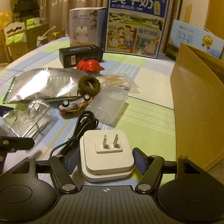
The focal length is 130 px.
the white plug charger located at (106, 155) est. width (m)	0.053
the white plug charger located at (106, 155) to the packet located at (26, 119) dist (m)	0.134
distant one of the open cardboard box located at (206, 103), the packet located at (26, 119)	packet
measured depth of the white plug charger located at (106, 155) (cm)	12.6
